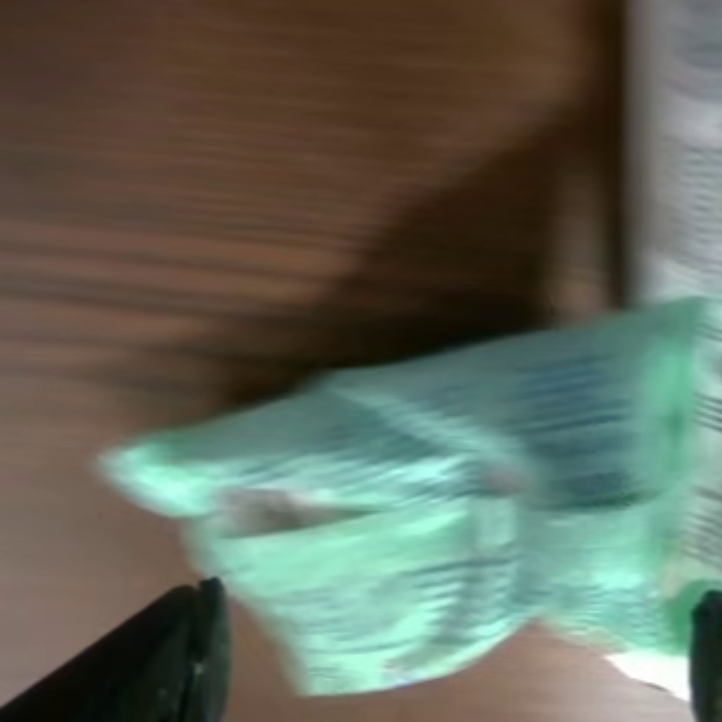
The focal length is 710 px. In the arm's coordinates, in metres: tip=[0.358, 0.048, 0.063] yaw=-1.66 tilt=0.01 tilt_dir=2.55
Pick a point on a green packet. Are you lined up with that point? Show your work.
Green packet: pixel (426, 504)
Going straight down, the gripper lands at: (442, 468)
Error right in the image ≈ -0.003 m
Error up in the image ≈ -0.008 m
Image right, in the arm's axes = (cos(yaw), sin(yaw)) = (cos(-1.66), sin(-1.66)) = (-0.089, -0.996)
Image up, in the arm's axes = (-sin(yaw), cos(yaw)) = (0.996, -0.089)
Move = error right × image right + error up × image up = -0.003 × (-0.089, -0.996) + (-0.008) × (0.996, -0.089) = (-0.008, 0.004) m
New position = tip + move = (0.358, 0.048) + (-0.008, 0.004) = (0.350, 0.052) m
Length of the move = √((-0.008)² + 0.004²) = 0.009 m
Lined up (within 0.02 m)? 0.009 < 0.02, so yes
